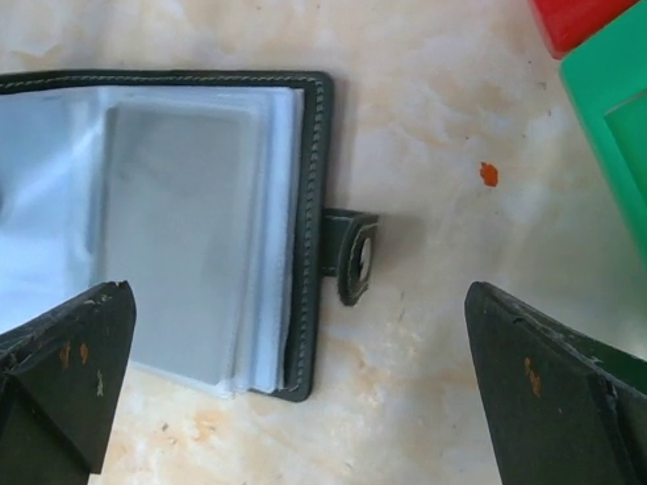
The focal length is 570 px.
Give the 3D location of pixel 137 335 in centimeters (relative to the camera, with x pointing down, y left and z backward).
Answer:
(3.3, 6.6, -20.0)

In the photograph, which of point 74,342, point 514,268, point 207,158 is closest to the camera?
point 74,342

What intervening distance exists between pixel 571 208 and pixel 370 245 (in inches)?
2.26

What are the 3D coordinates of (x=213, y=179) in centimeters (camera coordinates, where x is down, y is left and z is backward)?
(-2.0, 3.5, -18.1)

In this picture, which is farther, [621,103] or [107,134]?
[107,134]

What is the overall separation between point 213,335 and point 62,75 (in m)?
0.101

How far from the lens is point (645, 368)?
0.092m

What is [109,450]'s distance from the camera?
0.215 metres

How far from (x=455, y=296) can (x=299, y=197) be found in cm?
5.5

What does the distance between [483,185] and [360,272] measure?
0.145ft

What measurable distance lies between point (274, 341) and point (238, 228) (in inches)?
1.47

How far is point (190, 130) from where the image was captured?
182mm

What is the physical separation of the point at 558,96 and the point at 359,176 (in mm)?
60

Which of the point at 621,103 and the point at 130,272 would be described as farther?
the point at 130,272

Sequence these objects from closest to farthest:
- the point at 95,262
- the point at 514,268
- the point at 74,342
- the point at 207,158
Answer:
the point at 74,342 → the point at 514,268 → the point at 207,158 → the point at 95,262

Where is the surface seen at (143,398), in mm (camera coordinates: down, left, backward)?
(57, 66, -209)

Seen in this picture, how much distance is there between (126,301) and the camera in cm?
14.4

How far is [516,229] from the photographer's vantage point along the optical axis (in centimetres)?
16.1

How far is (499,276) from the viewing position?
0.163m

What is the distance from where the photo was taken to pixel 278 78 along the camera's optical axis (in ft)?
0.587

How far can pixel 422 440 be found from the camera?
172 mm

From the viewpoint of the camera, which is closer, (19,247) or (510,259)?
(510,259)

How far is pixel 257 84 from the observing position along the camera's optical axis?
17.9cm
